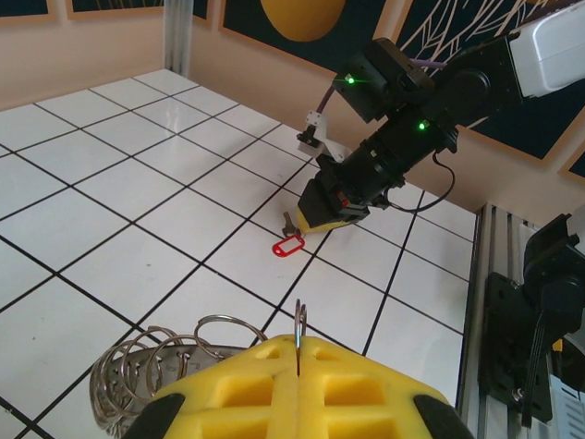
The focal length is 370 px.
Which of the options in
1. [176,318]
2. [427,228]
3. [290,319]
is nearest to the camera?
[176,318]

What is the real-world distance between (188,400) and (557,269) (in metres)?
0.407

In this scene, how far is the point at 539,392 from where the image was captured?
0.380 meters

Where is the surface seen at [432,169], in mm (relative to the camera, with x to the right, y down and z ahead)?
(269, -96, 704)

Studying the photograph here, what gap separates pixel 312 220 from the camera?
0.438 m

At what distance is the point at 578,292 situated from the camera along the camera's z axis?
1.128 ft

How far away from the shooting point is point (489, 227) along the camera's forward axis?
62.1 cm

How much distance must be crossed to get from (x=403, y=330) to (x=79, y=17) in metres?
0.694

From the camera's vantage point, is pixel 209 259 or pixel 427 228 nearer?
pixel 209 259

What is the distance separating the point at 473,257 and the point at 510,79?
0.321 metres

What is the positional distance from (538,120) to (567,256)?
0.342 m

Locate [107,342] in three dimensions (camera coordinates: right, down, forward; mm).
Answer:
(-162, 108, 317)

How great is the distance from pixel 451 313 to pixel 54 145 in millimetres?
571

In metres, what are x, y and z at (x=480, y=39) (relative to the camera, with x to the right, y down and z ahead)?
(0.299, -0.287, 0.581)

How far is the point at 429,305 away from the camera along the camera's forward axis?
44.9 centimetres

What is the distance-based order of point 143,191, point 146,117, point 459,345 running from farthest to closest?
1. point 146,117
2. point 143,191
3. point 459,345

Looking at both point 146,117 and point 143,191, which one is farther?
point 146,117

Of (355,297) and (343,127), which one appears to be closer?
(355,297)

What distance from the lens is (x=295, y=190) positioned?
0.562 meters

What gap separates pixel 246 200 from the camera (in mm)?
517

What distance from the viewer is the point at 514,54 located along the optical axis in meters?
0.288

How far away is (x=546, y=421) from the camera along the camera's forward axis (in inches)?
14.27

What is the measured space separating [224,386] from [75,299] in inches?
13.09
